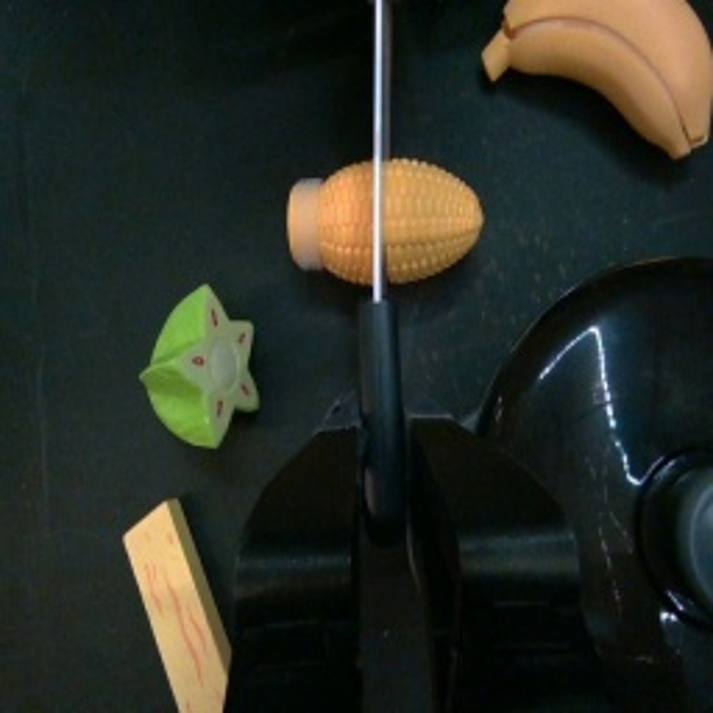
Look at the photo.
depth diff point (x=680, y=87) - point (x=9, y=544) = -4.9 centimetres
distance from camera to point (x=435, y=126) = 18.9 centimetres
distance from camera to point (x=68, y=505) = 19.9 centimetres
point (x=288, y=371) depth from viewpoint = 18.6 centimetres
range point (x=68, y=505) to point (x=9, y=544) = 3.3 centimetres
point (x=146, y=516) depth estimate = 19.2 centimetres
